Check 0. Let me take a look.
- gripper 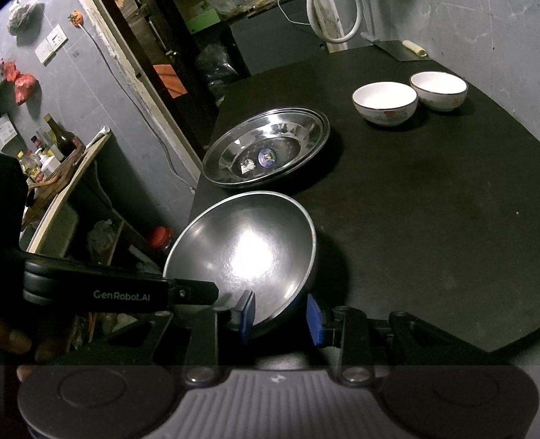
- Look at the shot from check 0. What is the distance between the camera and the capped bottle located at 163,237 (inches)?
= 48.4
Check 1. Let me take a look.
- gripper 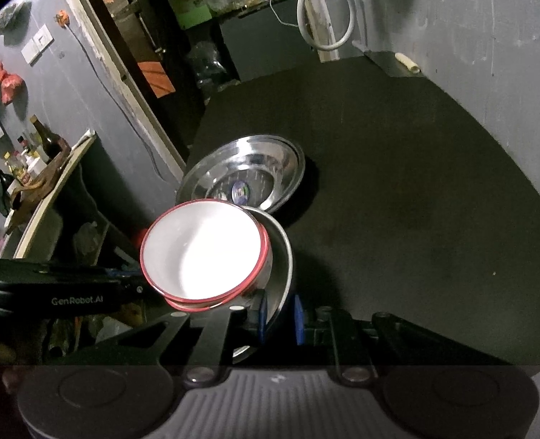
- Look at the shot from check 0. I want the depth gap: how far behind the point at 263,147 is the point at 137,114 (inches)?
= 22.0
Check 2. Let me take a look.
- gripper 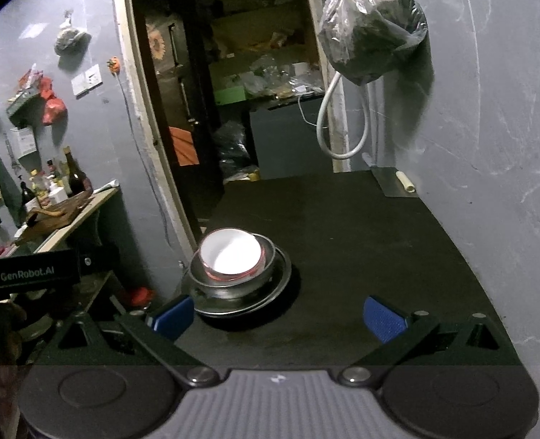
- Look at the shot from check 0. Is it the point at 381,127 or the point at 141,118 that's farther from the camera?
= point at 141,118
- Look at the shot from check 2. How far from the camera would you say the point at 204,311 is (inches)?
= 12.6
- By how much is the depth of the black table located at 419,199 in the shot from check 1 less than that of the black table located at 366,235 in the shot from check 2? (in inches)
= 7.9
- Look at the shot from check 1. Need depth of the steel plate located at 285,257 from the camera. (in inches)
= 6.4
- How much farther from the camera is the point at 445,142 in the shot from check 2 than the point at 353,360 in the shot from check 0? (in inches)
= 12.4
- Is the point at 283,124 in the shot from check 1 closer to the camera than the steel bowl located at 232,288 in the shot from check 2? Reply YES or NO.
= NO
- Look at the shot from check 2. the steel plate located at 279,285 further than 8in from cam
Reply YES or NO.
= YES
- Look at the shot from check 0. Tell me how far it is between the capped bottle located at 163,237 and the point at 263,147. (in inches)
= 40.8
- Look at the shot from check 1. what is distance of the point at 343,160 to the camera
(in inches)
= 12.5
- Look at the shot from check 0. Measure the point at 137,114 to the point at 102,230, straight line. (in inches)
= 21.6
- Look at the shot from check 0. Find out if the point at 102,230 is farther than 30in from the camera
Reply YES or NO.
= YES
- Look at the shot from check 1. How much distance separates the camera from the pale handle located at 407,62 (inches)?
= 17.0
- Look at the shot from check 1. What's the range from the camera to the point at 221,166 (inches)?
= 14.1
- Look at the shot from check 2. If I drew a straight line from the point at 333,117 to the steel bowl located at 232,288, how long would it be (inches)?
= 30.3
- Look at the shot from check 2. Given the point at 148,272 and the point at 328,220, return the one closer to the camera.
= point at 328,220
